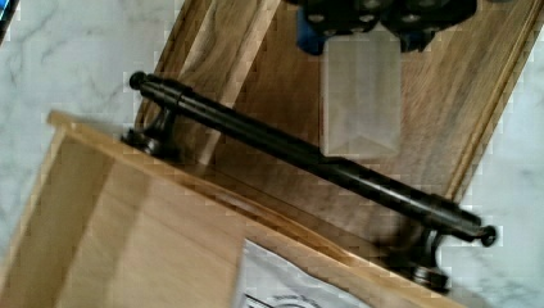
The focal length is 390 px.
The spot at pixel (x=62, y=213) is 3 inches above the work surface.
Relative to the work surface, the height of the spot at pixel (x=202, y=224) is 1 inch.
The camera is 15 inches above the work surface.
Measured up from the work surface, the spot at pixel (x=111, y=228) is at 1 inch.
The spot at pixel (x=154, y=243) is 1 inch above the work surface.
